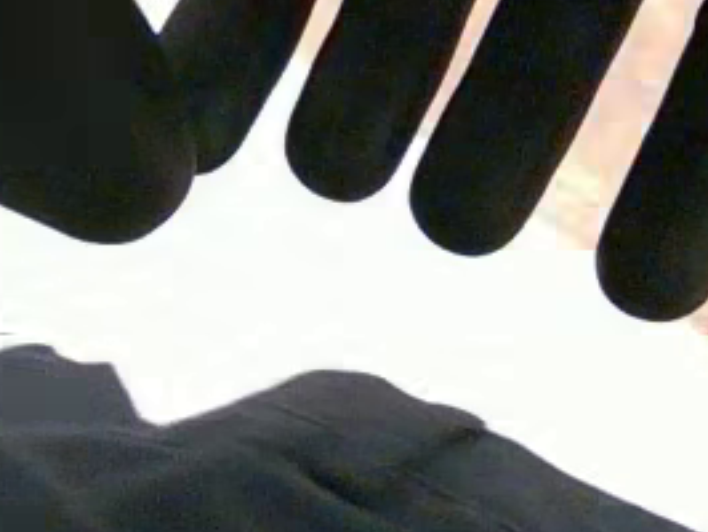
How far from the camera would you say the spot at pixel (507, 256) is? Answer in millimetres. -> About 522 mm.
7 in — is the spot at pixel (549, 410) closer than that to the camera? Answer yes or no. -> No.
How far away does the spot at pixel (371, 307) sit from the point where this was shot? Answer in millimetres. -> About 389 mm.
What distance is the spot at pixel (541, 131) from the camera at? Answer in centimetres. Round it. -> About 13 cm.
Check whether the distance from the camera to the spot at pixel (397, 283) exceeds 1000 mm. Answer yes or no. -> No.
